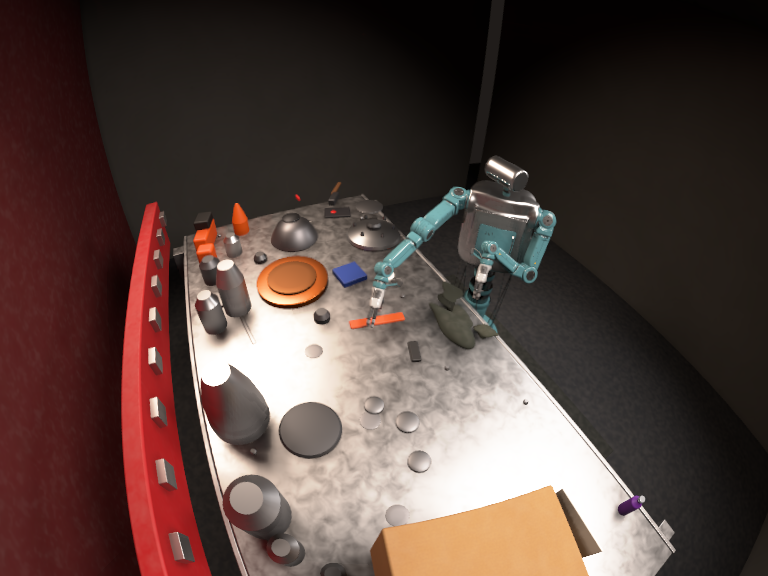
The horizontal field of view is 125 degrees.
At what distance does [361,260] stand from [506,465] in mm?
1314

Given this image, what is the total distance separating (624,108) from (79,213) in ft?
14.914

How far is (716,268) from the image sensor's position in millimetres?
2086

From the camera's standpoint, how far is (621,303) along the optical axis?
3092mm

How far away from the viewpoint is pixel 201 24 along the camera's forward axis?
2.089 meters

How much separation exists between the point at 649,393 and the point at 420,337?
7.393ft

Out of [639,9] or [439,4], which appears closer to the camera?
[639,9]

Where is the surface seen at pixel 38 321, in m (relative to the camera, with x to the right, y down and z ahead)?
(-1.588, 0.154, 1.057)

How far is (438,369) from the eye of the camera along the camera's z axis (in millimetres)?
1444

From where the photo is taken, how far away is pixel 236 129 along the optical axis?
286.4 cm

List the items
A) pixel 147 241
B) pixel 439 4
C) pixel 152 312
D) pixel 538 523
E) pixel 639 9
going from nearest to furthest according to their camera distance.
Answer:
1. pixel 538 523
2. pixel 152 312
3. pixel 147 241
4. pixel 639 9
5. pixel 439 4

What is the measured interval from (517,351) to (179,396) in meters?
2.561

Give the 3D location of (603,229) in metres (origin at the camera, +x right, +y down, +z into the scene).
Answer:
(2.306, -0.615, 3.173)

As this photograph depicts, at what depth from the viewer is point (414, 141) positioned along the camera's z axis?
3.846 meters

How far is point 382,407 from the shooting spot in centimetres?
128.2

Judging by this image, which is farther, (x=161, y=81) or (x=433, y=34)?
(x=433, y=34)

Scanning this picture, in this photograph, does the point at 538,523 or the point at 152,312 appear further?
the point at 152,312

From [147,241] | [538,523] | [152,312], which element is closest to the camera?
[538,523]

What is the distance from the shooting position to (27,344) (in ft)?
3.048

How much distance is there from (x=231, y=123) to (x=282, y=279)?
2.021 metres

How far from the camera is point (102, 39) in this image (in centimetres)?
170.5

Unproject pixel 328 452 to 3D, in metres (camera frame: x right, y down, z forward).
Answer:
(-0.194, 0.576, 1.133)

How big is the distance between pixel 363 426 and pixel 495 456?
502mm
